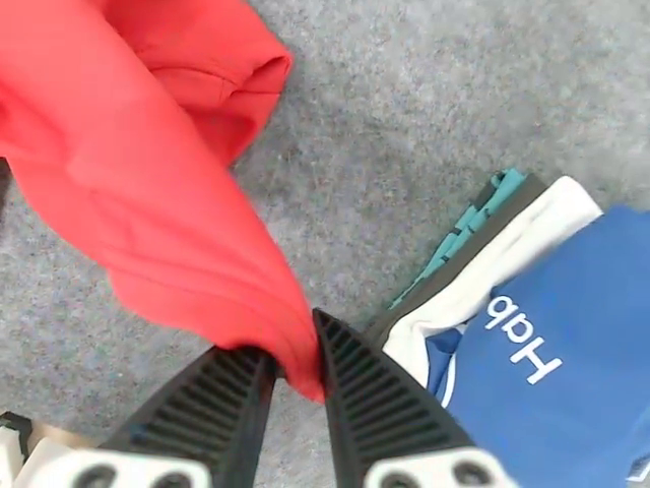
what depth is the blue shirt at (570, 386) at I'd say 236 mm.
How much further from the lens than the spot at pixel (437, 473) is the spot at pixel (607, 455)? By about 165 mm.
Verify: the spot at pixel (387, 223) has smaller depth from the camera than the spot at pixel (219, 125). nope
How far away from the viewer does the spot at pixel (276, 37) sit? Depth: 248 mm.
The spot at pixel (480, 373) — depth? Maybe 238 mm.
